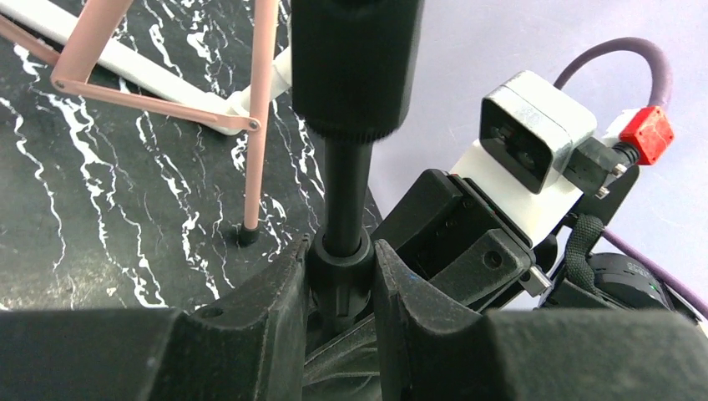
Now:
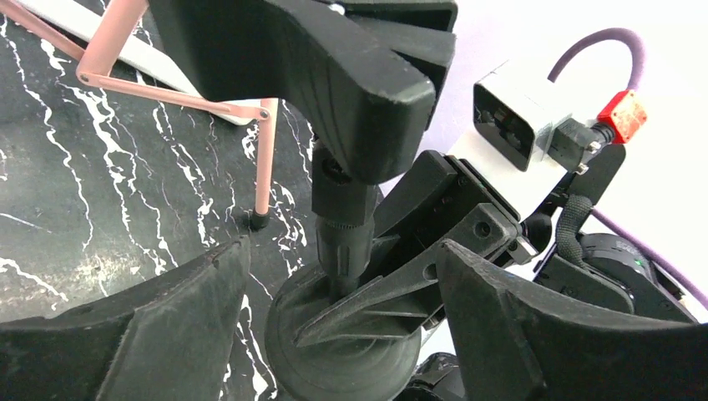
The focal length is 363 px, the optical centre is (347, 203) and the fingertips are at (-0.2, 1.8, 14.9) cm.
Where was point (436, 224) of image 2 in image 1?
[438, 249]
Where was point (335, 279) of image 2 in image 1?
[330, 318]
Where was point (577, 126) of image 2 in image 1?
[599, 147]
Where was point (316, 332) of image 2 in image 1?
[308, 374]
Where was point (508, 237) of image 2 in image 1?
[521, 268]
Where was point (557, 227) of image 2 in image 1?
[566, 249]
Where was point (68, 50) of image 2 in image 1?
[41, 54]
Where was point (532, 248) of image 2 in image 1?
[546, 279]
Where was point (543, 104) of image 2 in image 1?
[561, 122]
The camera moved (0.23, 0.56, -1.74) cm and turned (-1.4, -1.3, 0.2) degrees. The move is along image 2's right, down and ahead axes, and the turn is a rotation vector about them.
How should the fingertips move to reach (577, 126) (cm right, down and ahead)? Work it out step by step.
Match in image 1: (599, 147)
Lens distortion: small
Without the rotation = (599, 147) rotated by (1.4, 1.3, -0.2) degrees = (612, 136)
Parallax in x = 612 - 577 = 35 px
Pixels from centre = 612 - 347 = 265 px
Depth = (focal length * move right - pixels from centre * move ahead) / parallax = (363 * 0.23 - 265 * (-1.74)) / 35 = (83.49 - (-461.1)) / 35 = 544.59 / 35 = 15.6 cm
Right of the camera ~ 10.1 cm
Down from the camera ~ -3.4 cm
From the fingertips = (right, down, depth) - fingertips = (10.1, -3.4, 15.6) - (-0.2, 1.8, 14.9) = (10.3, -5.2, 0.7) cm
Would closing now pinch that exact spot? no
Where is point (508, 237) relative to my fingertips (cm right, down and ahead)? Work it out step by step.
Match in image 1: (521, 268)
Lens distortion: small
Without the rotation = (521, 268) rotated by (1.4, 1.3, -0.2) degrees = (531, 259)
Parallax in x = 531 - 508 = 23 px
Pixels from centre = 531 - 347 = 184 px
Depth = (focal length * move right - pixels from centre * move ahead) / parallax = (363 * 0.23 - 184 * (-1.74)) / 23 = (83.49 - (-320.16)) / 23 = 403.65 / 23 = 17.6 cm
Right of the camera = (x - centre x) * depth / focal length = (508 - 347) * 17.6 / 363 = 7.8 cm
Down from the camera = (y - centre y) * depth / focal length = (237 - 203) * 17.6 / 363 = 1.6 cm
From the fingertips = (right, down, depth) - fingertips = (7.8, 1.6, 17.6) - (-0.2, 1.8, 14.9) = (8.0, -0.2, 2.7) cm
Would closing now pinch that exact spot? no
